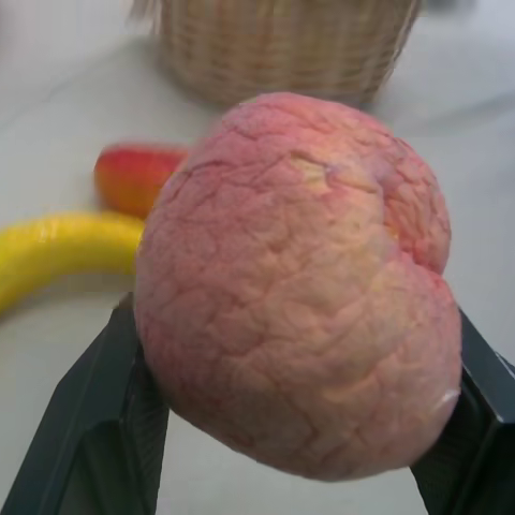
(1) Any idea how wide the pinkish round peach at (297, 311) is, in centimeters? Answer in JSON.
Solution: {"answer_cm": 5.0}
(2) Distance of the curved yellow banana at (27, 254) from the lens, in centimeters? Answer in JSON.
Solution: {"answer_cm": 19.2}
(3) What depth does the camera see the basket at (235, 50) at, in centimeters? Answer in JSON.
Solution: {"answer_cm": 27.4}
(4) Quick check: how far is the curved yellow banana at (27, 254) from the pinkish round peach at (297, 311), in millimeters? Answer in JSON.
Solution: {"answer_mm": 170}
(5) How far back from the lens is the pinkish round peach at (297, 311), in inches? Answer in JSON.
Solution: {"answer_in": 2.1}
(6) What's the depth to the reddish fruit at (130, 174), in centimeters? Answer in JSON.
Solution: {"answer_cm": 21.5}
